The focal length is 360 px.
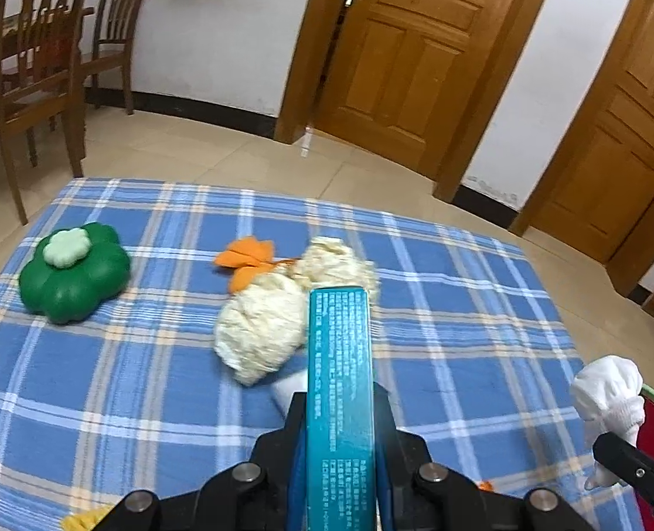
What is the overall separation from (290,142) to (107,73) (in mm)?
1355

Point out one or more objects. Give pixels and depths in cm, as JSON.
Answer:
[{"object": "sock", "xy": [610, 393], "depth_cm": 15.1}, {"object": "long teal carton", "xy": [339, 422], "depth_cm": 9.4}, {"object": "green flower-shaped box", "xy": [74, 275], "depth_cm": 20.8}, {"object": "blue plaid table", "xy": [55, 422], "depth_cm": 15.5}]

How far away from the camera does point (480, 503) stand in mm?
57

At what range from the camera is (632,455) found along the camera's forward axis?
11.8cm

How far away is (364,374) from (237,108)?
1.993m

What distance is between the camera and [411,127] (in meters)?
1.859

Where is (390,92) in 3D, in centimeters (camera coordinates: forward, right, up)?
(179.9, 33.2, 96.1)

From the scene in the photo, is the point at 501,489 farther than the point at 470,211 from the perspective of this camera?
No

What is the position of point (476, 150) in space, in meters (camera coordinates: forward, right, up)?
(1.585, 0.711, 0.575)

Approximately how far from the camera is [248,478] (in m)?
0.067

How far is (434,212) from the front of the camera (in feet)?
5.441

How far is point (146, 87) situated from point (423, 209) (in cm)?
177.4

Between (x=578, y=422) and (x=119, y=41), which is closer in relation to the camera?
(x=578, y=422)

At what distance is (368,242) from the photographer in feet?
1.160

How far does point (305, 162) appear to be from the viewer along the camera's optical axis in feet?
5.660

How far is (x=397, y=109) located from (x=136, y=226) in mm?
1833

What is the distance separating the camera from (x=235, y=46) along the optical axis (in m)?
1.582

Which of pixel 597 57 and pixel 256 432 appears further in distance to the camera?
pixel 597 57
